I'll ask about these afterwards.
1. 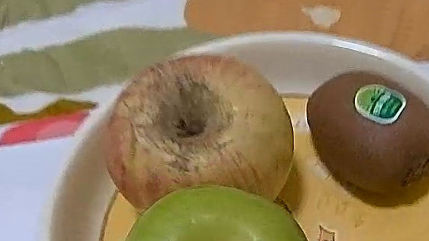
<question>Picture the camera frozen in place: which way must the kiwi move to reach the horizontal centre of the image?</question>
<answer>left</answer>
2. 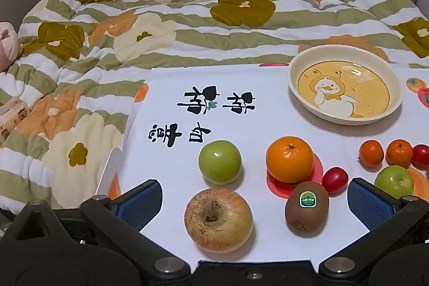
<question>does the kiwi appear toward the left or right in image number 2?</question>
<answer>right</answer>
